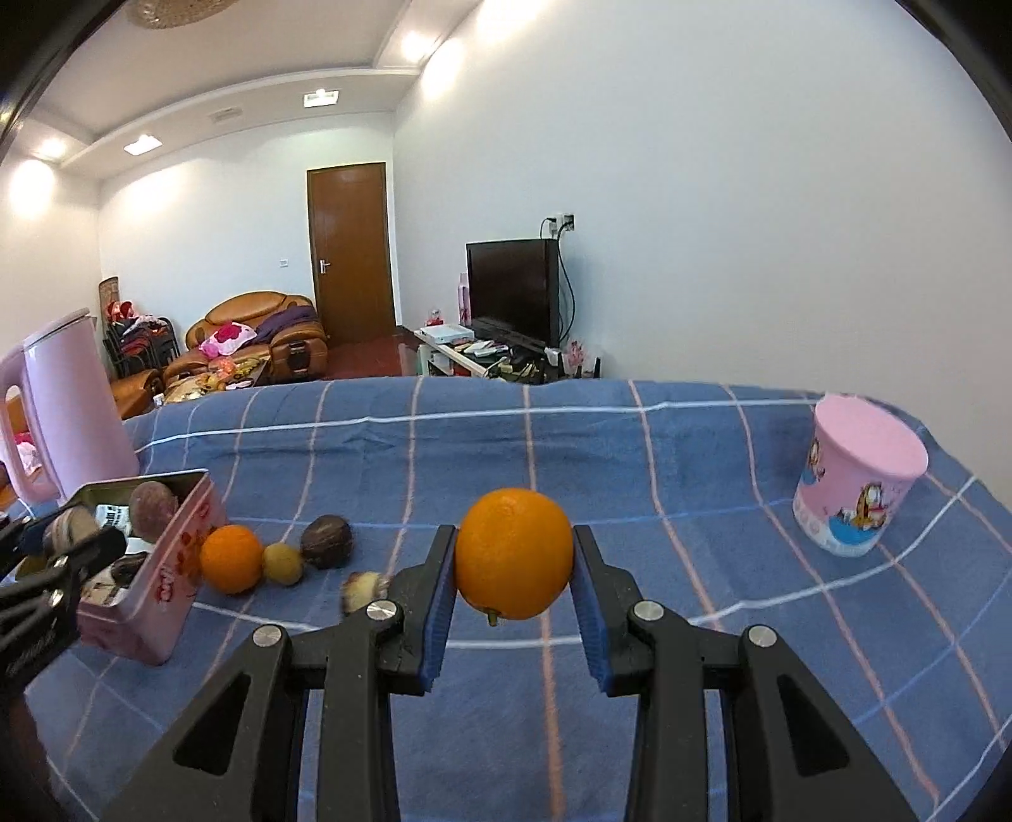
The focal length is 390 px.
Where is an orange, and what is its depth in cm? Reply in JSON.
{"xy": [514, 537], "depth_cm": 9.9}
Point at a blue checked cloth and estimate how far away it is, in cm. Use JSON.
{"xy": [683, 478], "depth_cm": 27.2}
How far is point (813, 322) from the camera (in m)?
0.722
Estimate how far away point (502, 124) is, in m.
1.599
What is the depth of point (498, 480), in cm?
28.0
